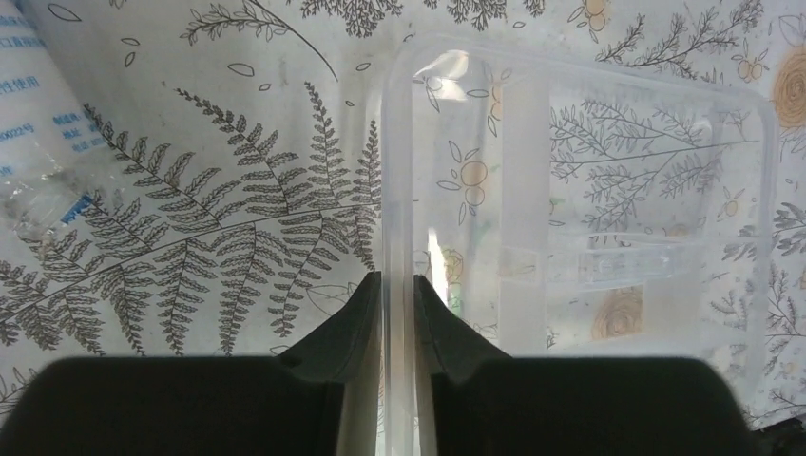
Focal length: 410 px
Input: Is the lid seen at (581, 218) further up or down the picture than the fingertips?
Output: In the picture, the lid seen at (581, 218) appears further up.
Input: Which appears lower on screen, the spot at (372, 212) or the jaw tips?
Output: In the camera image, the jaw tips appear lower than the spot at (372, 212).
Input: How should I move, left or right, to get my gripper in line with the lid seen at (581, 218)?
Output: The answer is right.
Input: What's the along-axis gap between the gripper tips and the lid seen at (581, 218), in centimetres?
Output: About 5.5 cm.
